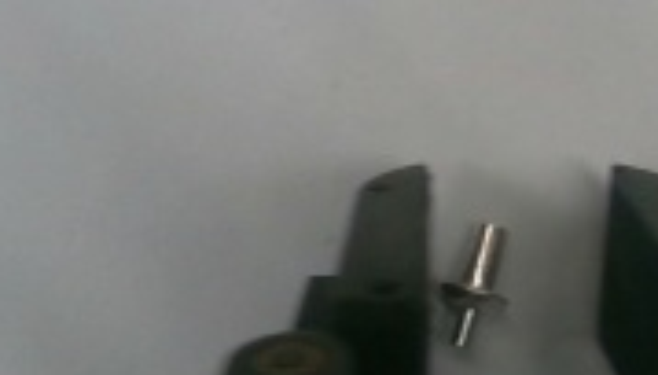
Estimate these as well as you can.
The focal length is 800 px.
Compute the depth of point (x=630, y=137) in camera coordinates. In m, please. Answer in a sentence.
Measured from the camera, point (x=630, y=137) is 0.108 m away.
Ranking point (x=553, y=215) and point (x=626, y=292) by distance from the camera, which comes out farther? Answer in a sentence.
Of point (x=553, y=215) and point (x=626, y=292), the more remote from the camera is point (x=553, y=215).
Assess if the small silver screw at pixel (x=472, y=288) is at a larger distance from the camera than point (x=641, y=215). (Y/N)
Y
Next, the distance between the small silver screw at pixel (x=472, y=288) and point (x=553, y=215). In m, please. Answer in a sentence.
The 3D distance between the small silver screw at pixel (x=472, y=288) and point (x=553, y=215) comes to 0.016 m.
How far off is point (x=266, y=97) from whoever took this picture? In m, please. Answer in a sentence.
The z-distance from the camera to point (x=266, y=97) is 0.118 m.
